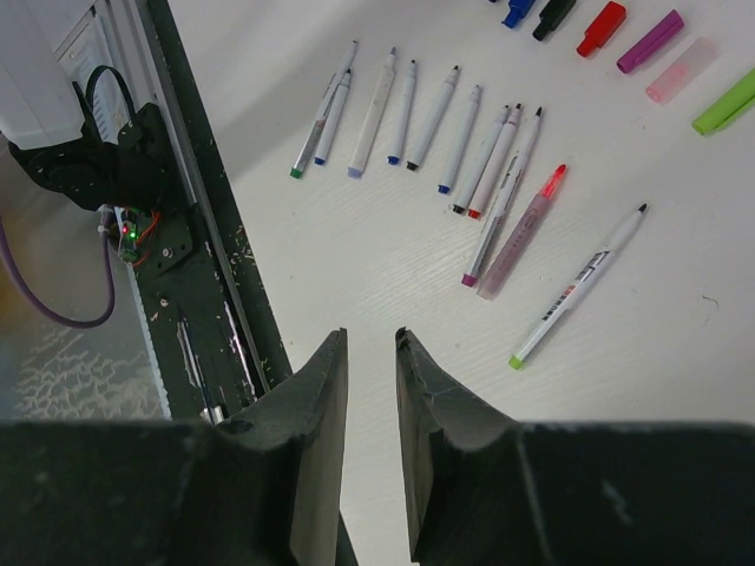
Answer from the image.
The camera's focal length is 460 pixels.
[request] If the gripper moved sideways into the red cap seen at <609, 20>, which side of the gripper, left or right, would trail behind the contact, as the camera sees it?
[reply] left
[request] Suppose the picture is spun 180°: on which side of the red cap seen at <609, 20> does the lime-green cylindrical cap seen at <735, 103> land, right or left?
[reply] left
[request] In a left-to-right mirrored copy of this picture, which half holds the magenta cap seen at <669, 26>: right or left?
[reply] left
[request] Is the statement 'the pale pink translucent cap seen at <696, 59> is to the right of the gripper, as the camera sees it' false or true?
[reply] true
[request] When the magenta cap seen at <669, 26> is dragged toward the photo's centre, which side of it trails, left or right?
[reply] right
